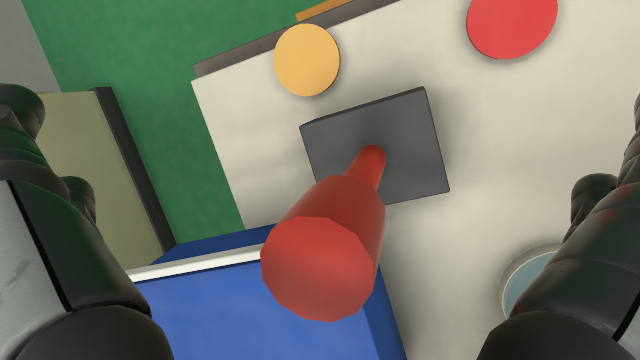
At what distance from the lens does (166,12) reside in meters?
1.23

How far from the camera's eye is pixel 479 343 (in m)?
0.35

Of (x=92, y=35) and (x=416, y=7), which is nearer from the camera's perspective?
(x=416, y=7)

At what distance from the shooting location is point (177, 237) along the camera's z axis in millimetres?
1482

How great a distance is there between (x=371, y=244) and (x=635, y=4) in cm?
28.2

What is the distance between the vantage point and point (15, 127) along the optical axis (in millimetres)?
92

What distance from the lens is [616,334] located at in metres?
0.04

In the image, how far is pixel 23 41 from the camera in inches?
55.49

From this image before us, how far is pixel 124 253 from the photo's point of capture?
4.133ft

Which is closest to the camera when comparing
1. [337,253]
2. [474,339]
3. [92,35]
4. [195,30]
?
[337,253]

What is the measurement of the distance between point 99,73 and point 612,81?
154.6 cm

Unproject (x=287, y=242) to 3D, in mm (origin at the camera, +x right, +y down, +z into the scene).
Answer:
(-11, 21, 120)

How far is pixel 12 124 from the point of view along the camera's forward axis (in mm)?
94

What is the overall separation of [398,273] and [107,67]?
1.41m

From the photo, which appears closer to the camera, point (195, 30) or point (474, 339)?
point (474, 339)

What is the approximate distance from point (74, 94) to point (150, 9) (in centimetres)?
38.7

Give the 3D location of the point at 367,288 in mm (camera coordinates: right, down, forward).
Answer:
(15, 35, 117)

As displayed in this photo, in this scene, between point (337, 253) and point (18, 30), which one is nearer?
point (337, 253)

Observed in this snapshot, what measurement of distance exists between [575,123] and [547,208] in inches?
2.84

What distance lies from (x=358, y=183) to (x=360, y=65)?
185mm

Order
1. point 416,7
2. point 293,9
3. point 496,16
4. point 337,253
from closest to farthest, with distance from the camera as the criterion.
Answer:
point 337,253
point 496,16
point 416,7
point 293,9

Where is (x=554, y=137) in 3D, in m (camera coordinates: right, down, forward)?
(0.187, -0.034, 0.288)

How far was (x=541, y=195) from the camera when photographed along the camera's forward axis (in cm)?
30.2
